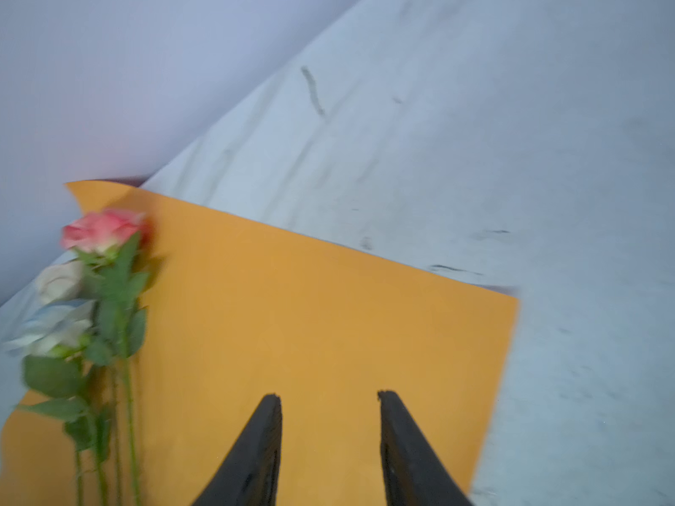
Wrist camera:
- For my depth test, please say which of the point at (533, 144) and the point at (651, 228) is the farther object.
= point at (533, 144)
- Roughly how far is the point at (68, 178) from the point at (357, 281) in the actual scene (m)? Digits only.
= 0.418
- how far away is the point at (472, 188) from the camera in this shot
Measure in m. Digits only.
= 0.205
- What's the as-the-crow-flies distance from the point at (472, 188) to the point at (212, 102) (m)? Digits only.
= 0.312
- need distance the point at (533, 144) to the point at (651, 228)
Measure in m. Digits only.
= 0.076
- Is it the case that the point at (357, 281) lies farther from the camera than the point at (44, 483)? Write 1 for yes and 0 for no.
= 0
